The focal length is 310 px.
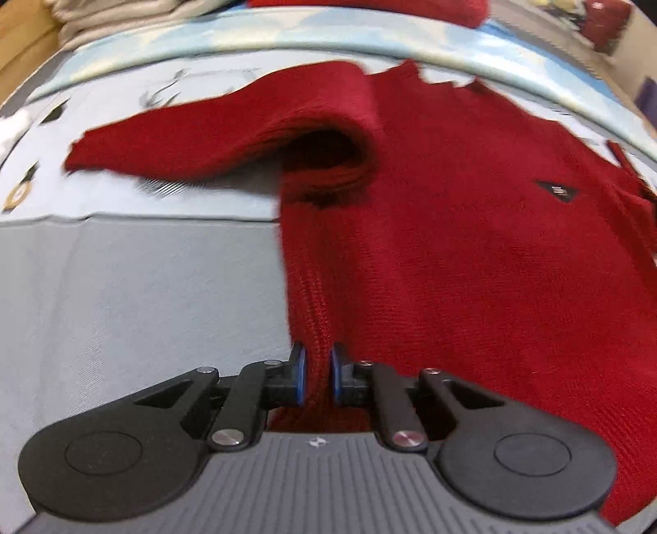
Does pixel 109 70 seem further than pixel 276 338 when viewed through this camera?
Yes

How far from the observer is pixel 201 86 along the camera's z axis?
276mm

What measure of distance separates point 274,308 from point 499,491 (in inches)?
6.10

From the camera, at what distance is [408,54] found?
1.046 feet

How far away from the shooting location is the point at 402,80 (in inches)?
11.08

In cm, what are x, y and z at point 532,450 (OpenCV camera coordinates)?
(4.8, 4.0, 4.8)

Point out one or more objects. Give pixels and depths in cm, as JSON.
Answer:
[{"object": "red sweater", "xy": [472, 255], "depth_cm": 18.4}]

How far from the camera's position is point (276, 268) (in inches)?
7.51

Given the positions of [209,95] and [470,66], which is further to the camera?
[470,66]

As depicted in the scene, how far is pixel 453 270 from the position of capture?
7.01 inches

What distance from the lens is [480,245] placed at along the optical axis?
188 mm

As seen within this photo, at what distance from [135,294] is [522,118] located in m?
0.420

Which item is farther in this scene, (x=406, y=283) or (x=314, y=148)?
(x=314, y=148)

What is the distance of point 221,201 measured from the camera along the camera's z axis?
0.695ft

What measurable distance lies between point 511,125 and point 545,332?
0.243 meters

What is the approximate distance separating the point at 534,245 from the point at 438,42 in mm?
360

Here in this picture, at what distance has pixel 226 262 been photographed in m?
0.192

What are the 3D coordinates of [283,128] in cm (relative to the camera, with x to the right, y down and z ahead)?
(-2.5, -9.6, 18.4)
